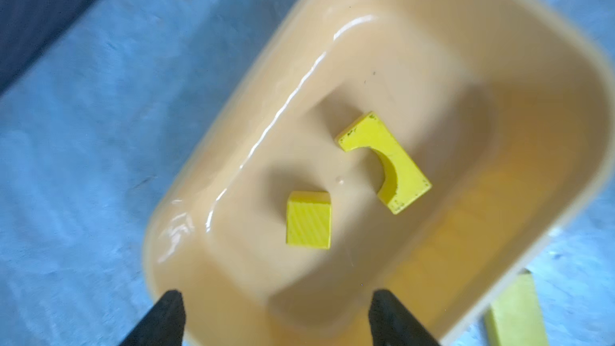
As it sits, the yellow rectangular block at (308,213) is 3 cm tall.
